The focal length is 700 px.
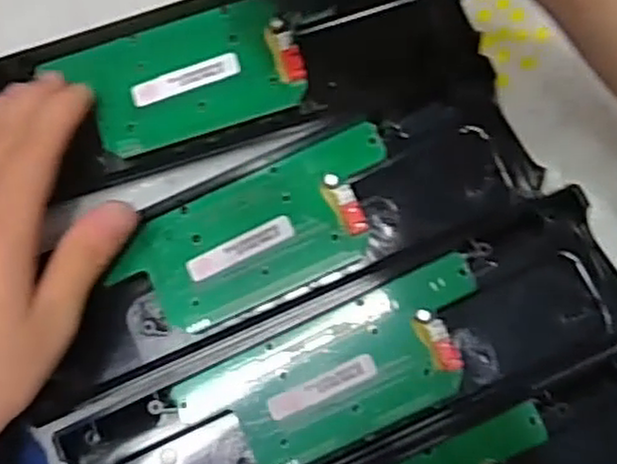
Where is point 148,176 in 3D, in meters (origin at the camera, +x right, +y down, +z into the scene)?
(-0.075, -0.024, 0.328)

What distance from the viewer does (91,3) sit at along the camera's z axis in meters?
0.352

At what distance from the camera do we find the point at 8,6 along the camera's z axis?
354 mm

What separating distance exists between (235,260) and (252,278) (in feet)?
0.036

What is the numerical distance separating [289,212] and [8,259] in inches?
4.69

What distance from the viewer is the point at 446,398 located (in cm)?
29.4

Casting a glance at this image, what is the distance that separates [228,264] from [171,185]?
4.7 centimetres

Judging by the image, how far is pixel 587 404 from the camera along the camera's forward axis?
29.4cm

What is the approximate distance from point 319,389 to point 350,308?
0.123ft

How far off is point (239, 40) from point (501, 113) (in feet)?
0.400

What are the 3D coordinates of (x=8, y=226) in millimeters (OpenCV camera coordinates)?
(-113, -1, 261)

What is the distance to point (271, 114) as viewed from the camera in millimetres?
327

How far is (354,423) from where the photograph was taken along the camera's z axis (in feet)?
0.966

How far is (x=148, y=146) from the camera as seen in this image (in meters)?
0.323

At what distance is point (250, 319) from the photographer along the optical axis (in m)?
0.308

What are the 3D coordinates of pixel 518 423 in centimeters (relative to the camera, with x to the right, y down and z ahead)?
(8.7, 8.0, 28.9)

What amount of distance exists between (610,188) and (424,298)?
99mm

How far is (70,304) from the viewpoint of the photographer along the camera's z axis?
0.273m
